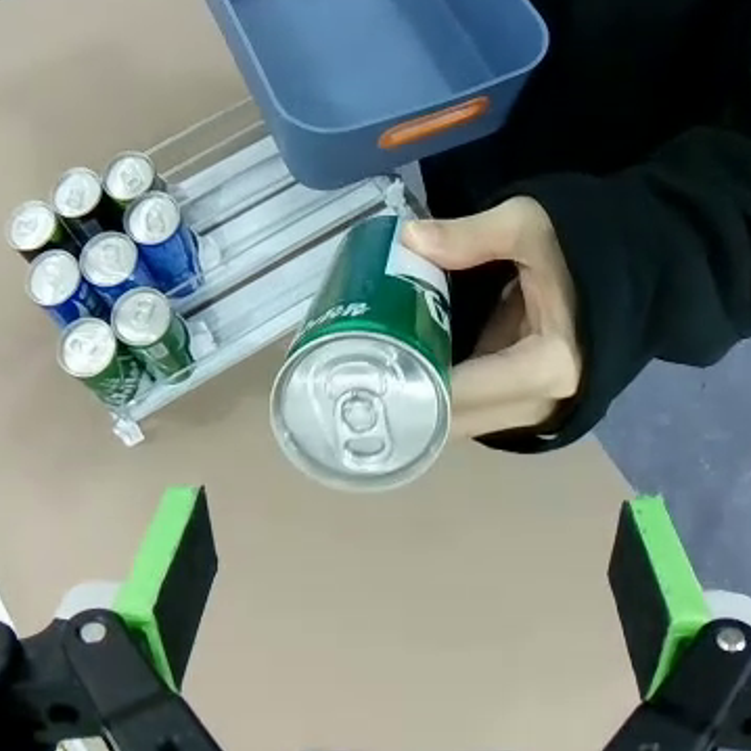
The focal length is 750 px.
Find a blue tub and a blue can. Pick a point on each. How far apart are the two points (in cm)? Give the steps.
Blue tub: at (385, 42), depth ≈ 58.1 cm
Blue can: at (166, 241), depth ≈ 63.9 cm
Offset across the image ≈ 24.9 cm
Depth offset = 63.9 - 58.1 = 5.8 cm
Straight-line distance = √(offset across the image² + depth offset²) = √(24.9² + 5.8²) = 25.6 cm
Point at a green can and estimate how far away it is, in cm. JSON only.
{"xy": [153, 333], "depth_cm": 60.0}
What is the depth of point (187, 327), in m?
0.72
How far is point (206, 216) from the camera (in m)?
0.79
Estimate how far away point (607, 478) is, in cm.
71.5
